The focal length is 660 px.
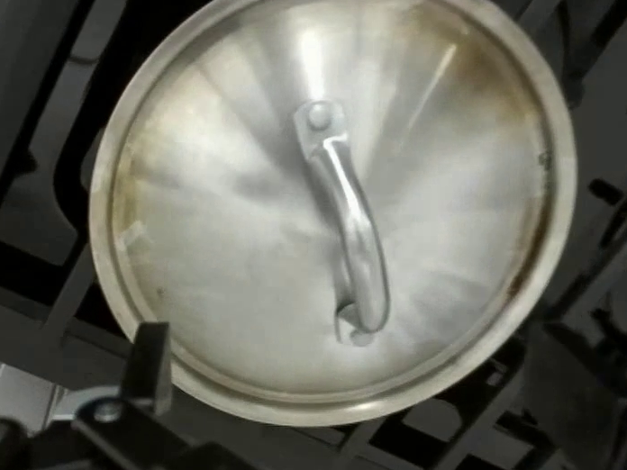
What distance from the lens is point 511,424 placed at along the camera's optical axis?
14.81 inches

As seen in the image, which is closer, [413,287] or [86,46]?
[86,46]

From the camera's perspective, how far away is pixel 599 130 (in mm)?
330

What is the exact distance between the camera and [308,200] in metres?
0.252

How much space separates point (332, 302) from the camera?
0.271 m

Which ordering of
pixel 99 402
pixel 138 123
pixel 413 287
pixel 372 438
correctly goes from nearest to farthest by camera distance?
pixel 99 402 → pixel 138 123 → pixel 413 287 → pixel 372 438

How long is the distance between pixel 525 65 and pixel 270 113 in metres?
0.094

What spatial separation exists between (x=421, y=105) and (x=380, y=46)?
2.7 centimetres

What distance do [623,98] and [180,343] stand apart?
229mm

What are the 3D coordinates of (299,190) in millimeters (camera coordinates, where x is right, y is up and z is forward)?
(-6, 17, 251)

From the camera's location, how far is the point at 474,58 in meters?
0.255

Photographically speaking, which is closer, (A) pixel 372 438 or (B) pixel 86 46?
(B) pixel 86 46

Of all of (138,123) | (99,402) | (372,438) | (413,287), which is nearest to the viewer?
(99,402)

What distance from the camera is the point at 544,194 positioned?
28.4cm

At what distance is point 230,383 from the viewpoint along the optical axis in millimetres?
283

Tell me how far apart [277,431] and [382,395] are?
0.173 ft

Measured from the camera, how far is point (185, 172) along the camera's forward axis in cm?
24.6

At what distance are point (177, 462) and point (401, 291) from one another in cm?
19.4

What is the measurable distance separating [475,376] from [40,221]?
224 mm

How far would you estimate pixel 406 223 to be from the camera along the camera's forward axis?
26.5cm

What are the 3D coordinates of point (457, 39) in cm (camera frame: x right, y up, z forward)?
(5.1, 7.0, 25.2)

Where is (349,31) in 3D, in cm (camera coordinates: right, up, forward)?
(1.2, 7.1, 24.0)
